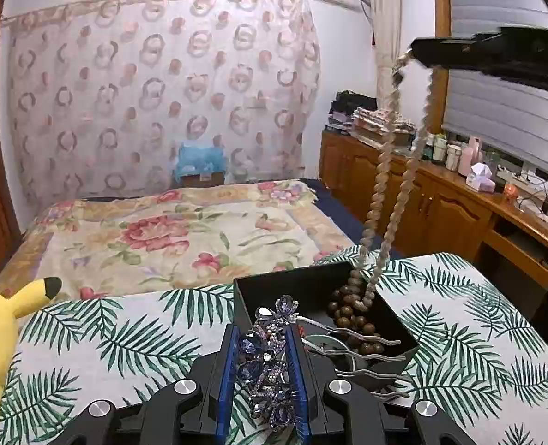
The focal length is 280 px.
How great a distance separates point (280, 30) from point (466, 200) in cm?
167.6

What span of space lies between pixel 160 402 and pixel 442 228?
150.3cm

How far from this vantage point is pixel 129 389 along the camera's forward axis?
19.1 cm

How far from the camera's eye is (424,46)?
13.3cm

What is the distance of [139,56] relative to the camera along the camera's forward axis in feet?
4.981

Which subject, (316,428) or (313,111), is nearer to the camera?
(316,428)

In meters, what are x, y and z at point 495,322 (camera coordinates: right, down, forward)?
(0.319, 0.126, 0.294)

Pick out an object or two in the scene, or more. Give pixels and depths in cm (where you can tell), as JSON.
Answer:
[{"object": "pearl necklace", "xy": [379, 193]}, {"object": "floral cover", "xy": [180, 234], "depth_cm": 101.2}, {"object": "black box", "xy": [259, 290], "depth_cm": 26.7}, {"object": "leaf-print cloth", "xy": [125, 345], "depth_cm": 23.4}, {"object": "wooden cabinet", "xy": [448, 207], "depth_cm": 123.0}, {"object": "blue-jewelled hair comb", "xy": [263, 364], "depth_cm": 11.4}]

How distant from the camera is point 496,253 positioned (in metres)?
1.092

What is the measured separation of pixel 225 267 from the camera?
842 mm

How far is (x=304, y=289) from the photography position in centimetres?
28.7

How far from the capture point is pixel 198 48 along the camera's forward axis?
165.3 centimetres

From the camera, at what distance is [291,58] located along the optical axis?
187.4cm

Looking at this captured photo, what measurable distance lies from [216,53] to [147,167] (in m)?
0.949

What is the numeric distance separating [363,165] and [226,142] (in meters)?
0.979

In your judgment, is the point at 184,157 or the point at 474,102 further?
the point at 184,157

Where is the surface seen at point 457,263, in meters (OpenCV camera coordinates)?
(0.322, 0.060, 0.419)
